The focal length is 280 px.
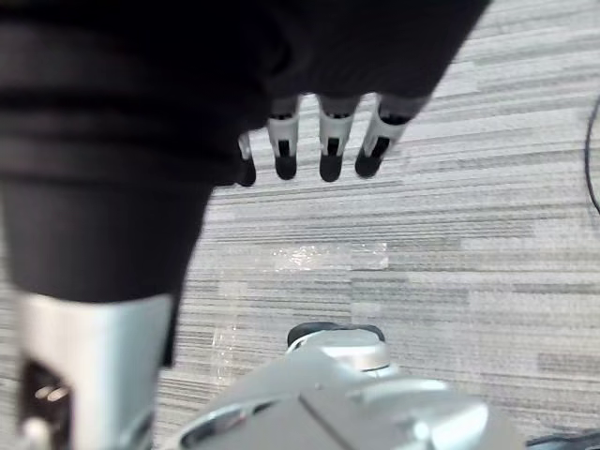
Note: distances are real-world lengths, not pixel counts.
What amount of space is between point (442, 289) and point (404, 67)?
1.697 feet

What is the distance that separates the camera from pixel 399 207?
0.598 meters

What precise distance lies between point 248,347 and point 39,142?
1.988ft

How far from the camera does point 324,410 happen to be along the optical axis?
140mm

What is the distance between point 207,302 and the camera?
0.674 m

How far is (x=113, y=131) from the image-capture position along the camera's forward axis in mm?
72

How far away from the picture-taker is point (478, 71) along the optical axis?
62.2cm

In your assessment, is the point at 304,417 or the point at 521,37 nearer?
the point at 304,417

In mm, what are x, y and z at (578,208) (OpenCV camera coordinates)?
(519, -50, 506)

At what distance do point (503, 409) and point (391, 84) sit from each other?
1.894 ft

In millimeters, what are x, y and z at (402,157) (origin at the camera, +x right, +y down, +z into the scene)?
(243, -175, 625)

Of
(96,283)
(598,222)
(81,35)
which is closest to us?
(81,35)

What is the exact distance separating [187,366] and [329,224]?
458 mm

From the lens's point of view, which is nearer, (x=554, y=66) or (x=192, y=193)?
(x=192, y=193)

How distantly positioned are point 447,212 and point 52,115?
623mm

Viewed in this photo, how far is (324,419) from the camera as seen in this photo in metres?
0.134

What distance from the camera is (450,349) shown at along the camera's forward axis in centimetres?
50.5

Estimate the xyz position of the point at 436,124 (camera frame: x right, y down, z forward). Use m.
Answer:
(0.316, -0.246, 0.622)

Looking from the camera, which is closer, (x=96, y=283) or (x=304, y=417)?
(x=96, y=283)

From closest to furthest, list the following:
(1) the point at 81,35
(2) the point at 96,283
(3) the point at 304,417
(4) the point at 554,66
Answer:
(1) the point at 81,35
(2) the point at 96,283
(3) the point at 304,417
(4) the point at 554,66

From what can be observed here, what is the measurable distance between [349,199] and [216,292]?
380mm

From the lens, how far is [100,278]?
86mm

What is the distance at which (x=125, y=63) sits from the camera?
6.8 cm
